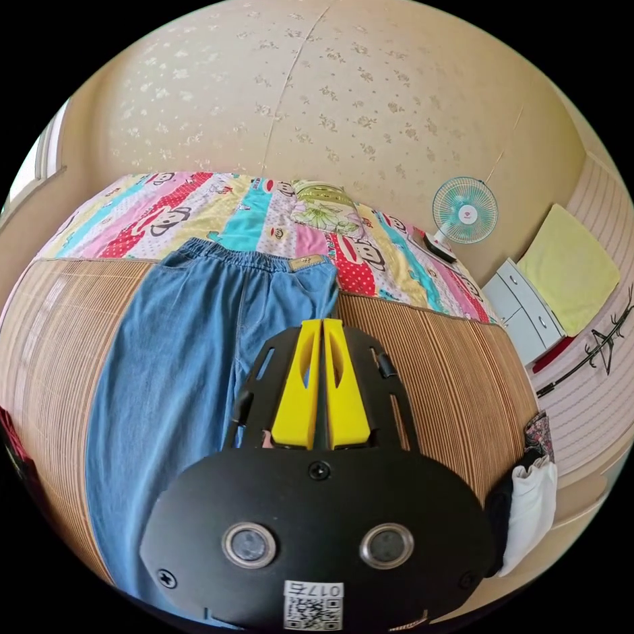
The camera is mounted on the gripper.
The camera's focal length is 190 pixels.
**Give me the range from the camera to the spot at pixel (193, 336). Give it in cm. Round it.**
24 cm

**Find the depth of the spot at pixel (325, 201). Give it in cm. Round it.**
67 cm

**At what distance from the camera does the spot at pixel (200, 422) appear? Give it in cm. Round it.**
18 cm

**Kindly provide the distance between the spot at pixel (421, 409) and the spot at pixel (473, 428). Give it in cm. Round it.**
18 cm

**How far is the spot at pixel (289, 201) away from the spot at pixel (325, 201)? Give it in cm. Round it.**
15 cm

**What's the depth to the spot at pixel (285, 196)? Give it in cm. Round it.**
71 cm

